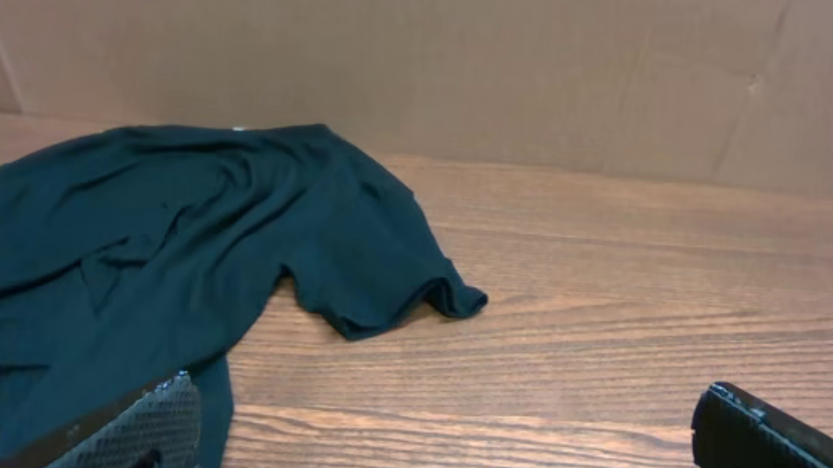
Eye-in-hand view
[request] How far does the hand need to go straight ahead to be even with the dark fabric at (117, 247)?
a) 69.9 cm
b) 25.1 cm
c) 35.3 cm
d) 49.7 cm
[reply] b
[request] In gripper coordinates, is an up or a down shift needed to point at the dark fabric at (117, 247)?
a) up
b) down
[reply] b
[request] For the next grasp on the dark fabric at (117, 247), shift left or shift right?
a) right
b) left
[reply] b
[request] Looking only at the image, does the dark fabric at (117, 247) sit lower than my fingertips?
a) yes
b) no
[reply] b
